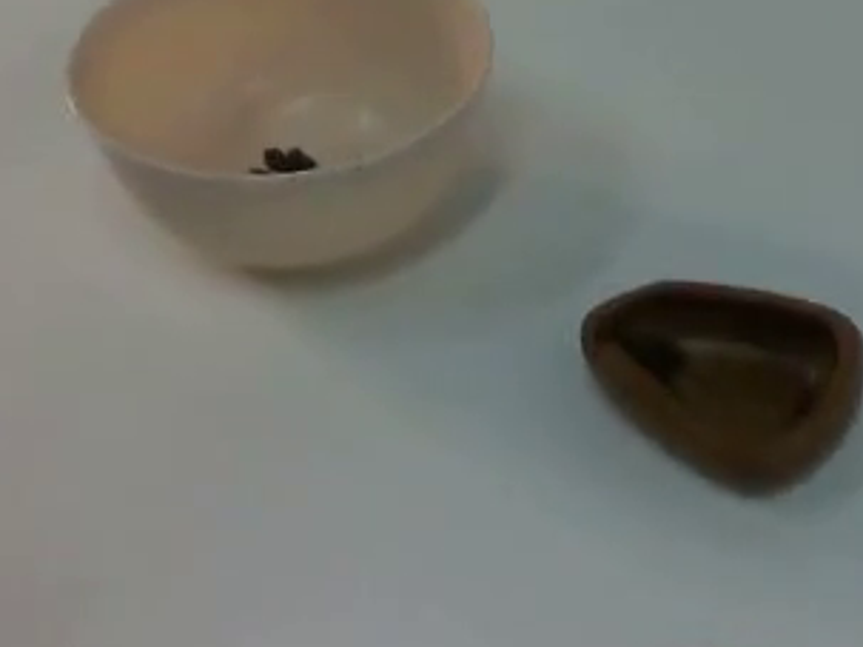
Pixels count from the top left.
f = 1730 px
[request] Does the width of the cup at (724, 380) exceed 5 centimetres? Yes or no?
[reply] yes
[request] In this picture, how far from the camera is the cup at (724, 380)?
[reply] Close to 569 millimetres.
